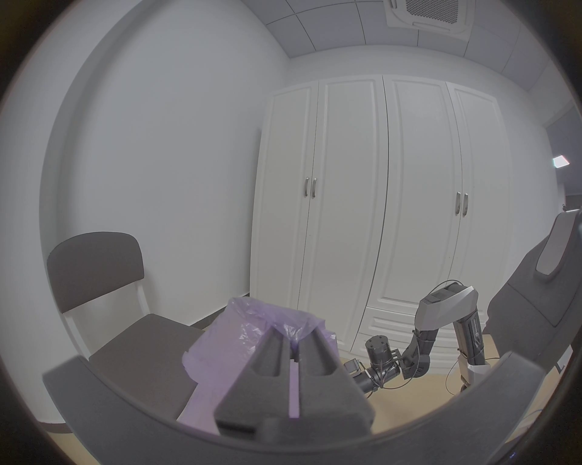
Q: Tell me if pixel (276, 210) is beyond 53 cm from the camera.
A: Yes.
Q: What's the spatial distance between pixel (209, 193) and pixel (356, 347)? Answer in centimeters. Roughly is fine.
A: 136
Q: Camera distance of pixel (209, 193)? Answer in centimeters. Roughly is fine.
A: 94
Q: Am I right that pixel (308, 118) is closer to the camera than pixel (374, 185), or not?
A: No.
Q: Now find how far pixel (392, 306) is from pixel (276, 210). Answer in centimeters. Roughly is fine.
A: 87
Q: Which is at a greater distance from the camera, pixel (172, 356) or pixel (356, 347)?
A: pixel (356, 347)
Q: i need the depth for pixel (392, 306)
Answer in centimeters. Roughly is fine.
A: 70
